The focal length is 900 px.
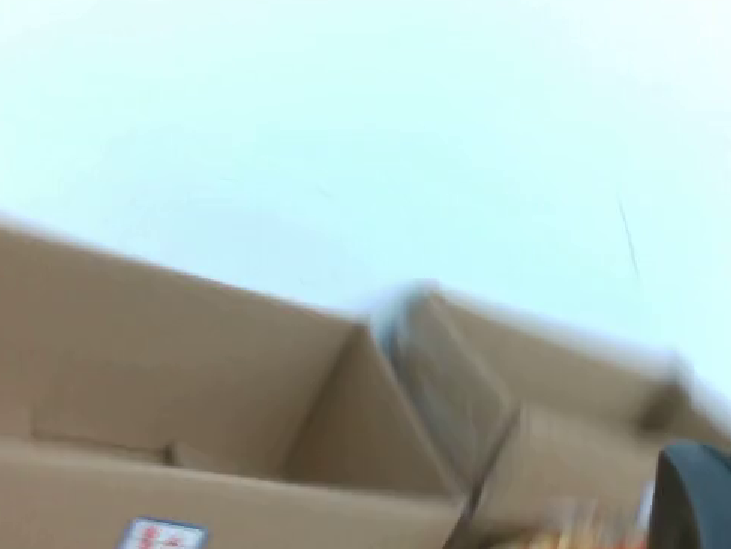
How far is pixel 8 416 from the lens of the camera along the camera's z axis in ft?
2.067

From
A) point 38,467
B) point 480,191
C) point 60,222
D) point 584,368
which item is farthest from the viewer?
point 584,368

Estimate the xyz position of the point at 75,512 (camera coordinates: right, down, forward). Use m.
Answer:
(-0.134, 0.110, 0.421)

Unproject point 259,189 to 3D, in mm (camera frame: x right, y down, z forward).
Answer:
(-73, -58, 621)

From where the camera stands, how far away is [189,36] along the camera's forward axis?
563 millimetres

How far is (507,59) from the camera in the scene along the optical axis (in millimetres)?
623

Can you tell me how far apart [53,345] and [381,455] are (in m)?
0.235

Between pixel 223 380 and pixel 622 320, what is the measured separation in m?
0.336

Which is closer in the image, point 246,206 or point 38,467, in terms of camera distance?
point 38,467

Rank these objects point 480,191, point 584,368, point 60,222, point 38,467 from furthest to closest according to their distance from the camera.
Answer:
point 584,368 > point 480,191 > point 60,222 > point 38,467

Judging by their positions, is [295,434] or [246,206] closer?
[246,206]

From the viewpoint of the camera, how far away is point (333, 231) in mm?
651

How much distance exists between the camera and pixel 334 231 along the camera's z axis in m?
0.651

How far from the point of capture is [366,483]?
63.0 centimetres

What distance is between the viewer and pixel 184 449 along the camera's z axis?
679 mm

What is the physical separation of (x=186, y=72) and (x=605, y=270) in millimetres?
367

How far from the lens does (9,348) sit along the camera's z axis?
0.608 m

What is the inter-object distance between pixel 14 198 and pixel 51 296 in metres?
0.067

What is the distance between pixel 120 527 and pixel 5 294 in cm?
22.2

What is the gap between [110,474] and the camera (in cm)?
41.6

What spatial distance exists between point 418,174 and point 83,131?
228 mm

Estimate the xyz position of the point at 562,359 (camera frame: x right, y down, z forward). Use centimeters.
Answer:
(15.9, 6.8, 72.9)

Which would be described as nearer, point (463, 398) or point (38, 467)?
point (38, 467)
